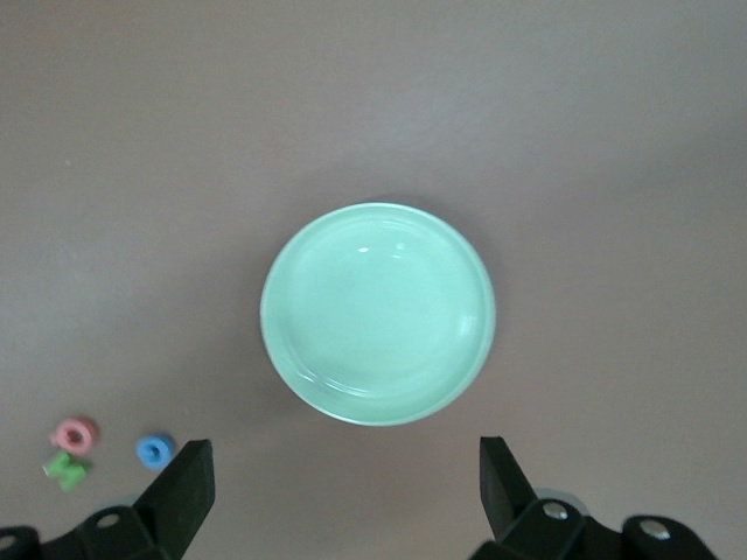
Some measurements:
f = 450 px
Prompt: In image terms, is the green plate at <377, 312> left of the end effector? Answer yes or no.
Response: no

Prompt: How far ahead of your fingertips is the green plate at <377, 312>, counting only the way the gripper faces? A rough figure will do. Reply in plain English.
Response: The gripper's remaining advance to be level with the green plate at <377, 312> is 25 centimetres.

